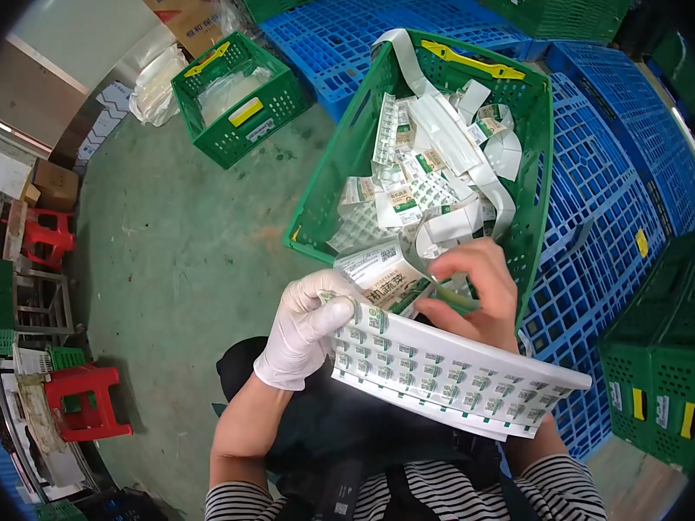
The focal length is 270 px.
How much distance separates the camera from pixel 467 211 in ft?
1.630

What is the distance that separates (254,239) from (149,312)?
576 mm

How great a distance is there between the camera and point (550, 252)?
1.692 feet

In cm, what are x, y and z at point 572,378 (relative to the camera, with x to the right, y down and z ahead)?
(13.9, 7.2, 10.8)

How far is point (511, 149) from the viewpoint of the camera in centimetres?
53.2

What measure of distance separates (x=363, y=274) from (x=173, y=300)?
3.036 ft

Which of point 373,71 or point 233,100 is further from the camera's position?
point 233,100

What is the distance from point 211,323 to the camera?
2.598 ft

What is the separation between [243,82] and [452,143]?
93.7 cm

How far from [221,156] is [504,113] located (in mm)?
889

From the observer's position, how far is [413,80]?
1.915 ft

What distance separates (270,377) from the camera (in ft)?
0.744

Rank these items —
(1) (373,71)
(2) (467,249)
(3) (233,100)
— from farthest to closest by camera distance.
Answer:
(3) (233,100) → (1) (373,71) → (2) (467,249)

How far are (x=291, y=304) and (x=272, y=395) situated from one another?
109 millimetres

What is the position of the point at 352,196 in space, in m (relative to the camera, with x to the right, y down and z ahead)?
(0.011, -0.136, 0.552)

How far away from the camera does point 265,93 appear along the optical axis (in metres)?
0.686

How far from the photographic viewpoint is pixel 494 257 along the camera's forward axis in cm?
19.2

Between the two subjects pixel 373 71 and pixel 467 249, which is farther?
pixel 373 71

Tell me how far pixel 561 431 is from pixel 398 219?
2.376ft

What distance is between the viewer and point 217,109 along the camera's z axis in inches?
35.70

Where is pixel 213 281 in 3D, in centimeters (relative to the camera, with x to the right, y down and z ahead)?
(-44.7, 7.0, 81.1)

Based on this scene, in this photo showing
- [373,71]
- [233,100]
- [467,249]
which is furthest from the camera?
[233,100]
